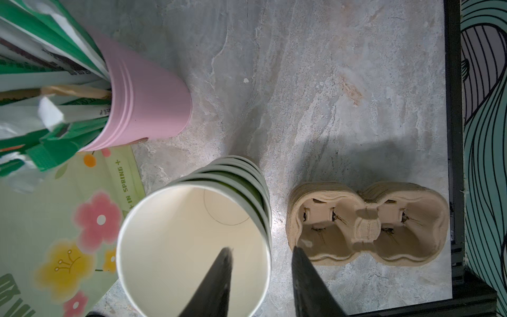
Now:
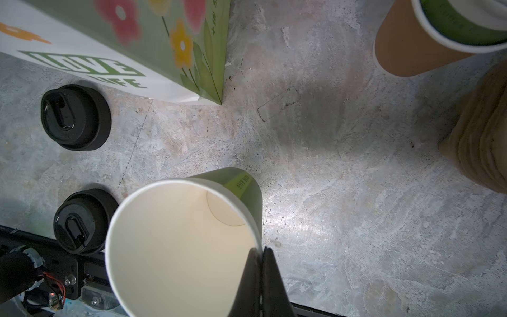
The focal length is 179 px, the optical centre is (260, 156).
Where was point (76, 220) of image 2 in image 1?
out of view
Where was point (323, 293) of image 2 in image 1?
out of view
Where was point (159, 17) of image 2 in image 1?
[93, 273]
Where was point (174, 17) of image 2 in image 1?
[101, 257]
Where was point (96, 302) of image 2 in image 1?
out of view
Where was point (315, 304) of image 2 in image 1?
out of view
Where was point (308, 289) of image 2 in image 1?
out of view
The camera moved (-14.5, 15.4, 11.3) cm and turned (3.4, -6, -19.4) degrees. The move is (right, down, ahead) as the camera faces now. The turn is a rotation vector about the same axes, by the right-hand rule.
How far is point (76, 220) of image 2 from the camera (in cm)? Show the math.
Same point in image 1: out of view, so can't triangulate
Depth by eye ≈ 25.2 cm
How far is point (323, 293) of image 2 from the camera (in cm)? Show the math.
Same point in image 1: out of view, so can't triangulate
Depth by eye ≈ 23.3 cm
